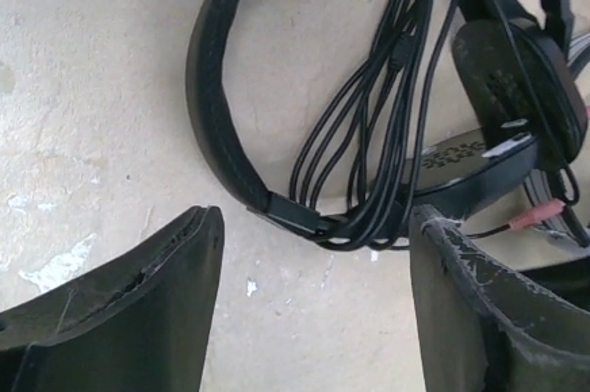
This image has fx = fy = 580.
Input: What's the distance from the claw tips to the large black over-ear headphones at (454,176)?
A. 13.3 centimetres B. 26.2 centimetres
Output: A.
